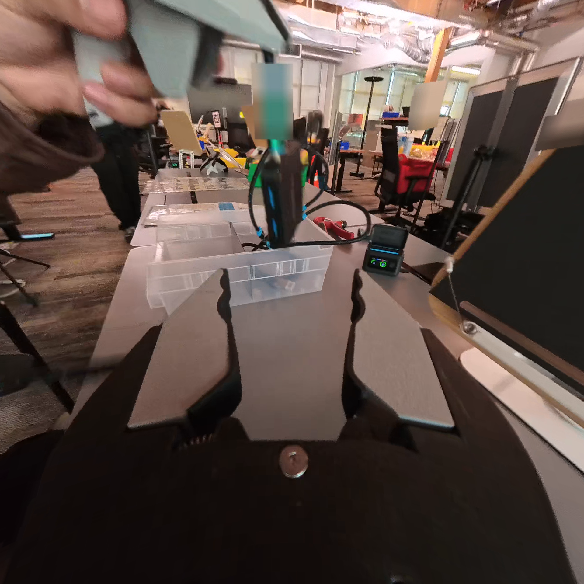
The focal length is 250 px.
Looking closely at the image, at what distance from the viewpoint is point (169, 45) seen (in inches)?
4.86

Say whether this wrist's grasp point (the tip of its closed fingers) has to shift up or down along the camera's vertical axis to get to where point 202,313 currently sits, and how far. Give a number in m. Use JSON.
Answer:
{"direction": "down", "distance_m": 0.023}

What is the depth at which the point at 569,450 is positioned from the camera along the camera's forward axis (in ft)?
0.800

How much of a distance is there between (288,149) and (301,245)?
0.715 ft

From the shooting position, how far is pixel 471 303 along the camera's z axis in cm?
26.4

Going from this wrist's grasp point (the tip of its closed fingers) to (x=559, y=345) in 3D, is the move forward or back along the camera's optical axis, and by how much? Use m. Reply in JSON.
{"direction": "forward", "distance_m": 0.053}

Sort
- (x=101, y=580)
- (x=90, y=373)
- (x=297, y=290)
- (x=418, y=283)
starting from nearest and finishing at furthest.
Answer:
(x=101, y=580), (x=90, y=373), (x=297, y=290), (x=418, y=283)

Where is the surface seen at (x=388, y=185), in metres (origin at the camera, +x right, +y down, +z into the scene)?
(1.010, -1.114, 2.554)

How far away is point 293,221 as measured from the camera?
0.167 meters

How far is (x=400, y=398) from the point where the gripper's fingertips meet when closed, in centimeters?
10.1

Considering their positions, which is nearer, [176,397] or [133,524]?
[133,524]

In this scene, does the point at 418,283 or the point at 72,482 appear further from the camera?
the point at 418,283

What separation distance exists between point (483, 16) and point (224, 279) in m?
7.373

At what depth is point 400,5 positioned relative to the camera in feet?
12.823

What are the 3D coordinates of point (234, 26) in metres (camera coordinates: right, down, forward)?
(-0.026, -0.120, 0.111)

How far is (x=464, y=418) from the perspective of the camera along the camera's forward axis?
0.062 metres

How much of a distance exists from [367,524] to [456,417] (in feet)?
0.117

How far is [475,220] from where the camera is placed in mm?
1948

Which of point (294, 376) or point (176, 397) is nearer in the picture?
point (176, 397)

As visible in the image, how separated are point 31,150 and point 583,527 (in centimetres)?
52.8

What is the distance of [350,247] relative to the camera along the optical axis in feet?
2.120

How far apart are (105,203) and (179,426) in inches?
173.07

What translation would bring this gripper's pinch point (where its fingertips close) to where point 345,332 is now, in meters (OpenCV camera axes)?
(0.082, 0.076, 0.223)

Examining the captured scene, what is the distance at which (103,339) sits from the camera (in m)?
0.341

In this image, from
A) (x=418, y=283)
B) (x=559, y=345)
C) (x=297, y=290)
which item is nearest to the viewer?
(x=559, y=345)

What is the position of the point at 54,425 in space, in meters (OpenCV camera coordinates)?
(-0.929, 0.520, 0.957)

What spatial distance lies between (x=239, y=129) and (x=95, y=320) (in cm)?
442.3
